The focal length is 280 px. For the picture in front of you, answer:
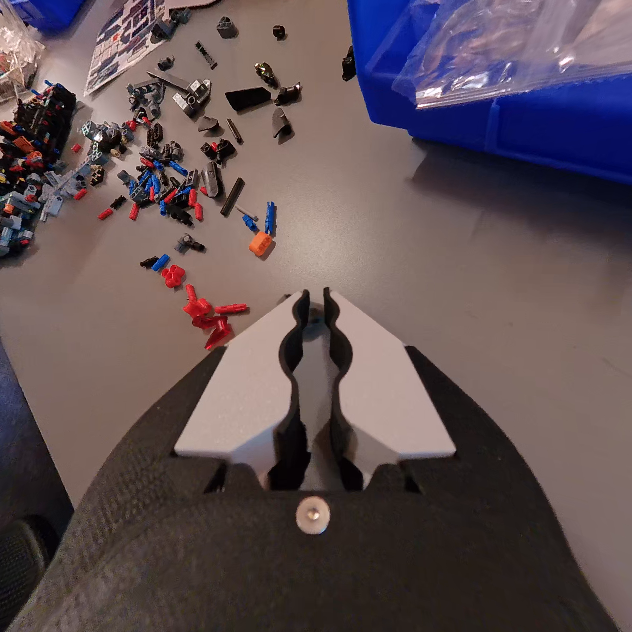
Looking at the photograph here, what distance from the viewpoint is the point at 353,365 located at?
8.7 centimetres

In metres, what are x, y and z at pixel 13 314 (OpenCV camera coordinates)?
(-0.327, -0.001, 0.306)

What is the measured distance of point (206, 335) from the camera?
0.633ft

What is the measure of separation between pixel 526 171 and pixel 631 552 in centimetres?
15.7

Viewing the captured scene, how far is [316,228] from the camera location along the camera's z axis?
0.182 metres

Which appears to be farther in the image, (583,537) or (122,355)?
(122,355)

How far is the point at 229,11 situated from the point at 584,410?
0.449 meters

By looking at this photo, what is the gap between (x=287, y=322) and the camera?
105mm

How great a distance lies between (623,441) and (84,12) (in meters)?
0.873

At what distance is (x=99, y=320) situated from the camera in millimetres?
244

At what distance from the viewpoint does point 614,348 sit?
0.109 meters

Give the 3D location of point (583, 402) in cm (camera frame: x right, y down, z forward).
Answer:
(10.2, 3.3, 10.9)

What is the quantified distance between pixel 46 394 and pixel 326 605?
0.313m

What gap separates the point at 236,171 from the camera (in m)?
0.228

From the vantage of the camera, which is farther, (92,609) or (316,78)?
(316,78)

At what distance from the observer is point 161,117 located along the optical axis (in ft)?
0.978

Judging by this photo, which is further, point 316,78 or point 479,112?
point 316,78

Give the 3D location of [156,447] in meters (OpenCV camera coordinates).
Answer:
(-0.036, 0.030, 0.063)

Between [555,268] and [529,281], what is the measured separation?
0.011 meters

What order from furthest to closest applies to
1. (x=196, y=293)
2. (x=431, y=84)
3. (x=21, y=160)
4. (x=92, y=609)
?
1. (x=21, y=160)
2. (x=196, y=293)
3. (x=431, y=84)
4. (x=92, y=609)

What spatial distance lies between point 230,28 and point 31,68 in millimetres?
503

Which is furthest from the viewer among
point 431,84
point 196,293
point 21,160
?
point 21,160

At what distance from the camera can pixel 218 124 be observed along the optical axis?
247mm
